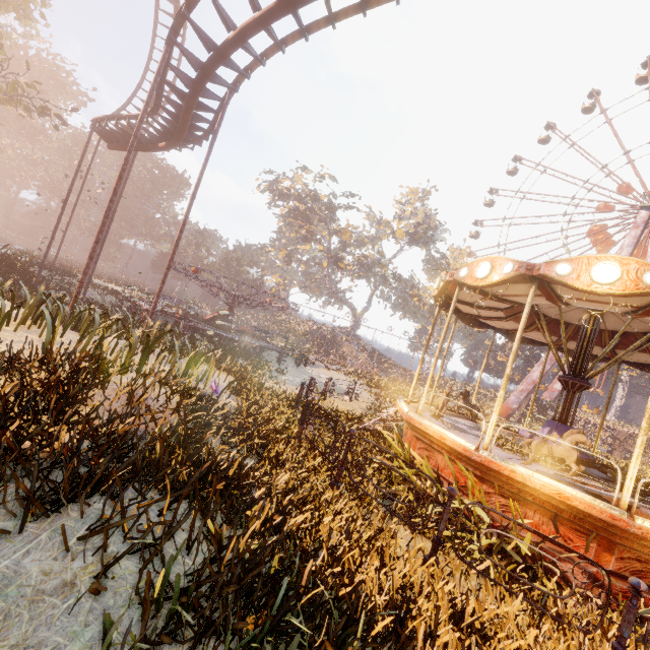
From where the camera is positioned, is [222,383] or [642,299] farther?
[222,383]

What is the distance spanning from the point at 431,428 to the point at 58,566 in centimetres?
620

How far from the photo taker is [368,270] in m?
53.9

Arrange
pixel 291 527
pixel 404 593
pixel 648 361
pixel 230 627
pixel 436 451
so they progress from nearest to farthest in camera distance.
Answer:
pixel 230 627, pixel 291 527, pixel 404 593, pixel 436 451, pixel 648 361

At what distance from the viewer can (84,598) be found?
1921 millimetres

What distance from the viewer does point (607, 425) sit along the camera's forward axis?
3303cm

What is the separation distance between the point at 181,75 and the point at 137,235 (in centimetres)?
7210

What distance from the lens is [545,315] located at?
384 inches

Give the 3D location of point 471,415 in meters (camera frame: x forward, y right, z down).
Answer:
(10.94, 4.94, 3.06)

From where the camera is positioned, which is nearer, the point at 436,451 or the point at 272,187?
the point at 436,451

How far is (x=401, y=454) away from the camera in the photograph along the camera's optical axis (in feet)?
24.0

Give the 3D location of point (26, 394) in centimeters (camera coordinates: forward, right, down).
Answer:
(362, -332, 77)

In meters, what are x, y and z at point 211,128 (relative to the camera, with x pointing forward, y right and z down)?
(14.02, -4.88, -8.48)

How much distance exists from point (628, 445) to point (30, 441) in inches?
1730

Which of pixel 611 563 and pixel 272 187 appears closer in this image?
pixel 611 563

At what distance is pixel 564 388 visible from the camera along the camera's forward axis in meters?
8.27

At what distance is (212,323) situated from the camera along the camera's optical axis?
850 inches

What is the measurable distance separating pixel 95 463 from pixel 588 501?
6.41 m

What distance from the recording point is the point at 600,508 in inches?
184

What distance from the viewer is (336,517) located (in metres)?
5.07

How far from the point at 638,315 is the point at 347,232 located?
4996 centimetres

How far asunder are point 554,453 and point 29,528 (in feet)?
24.0

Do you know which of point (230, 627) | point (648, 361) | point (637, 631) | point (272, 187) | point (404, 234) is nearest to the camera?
point (230, 627)
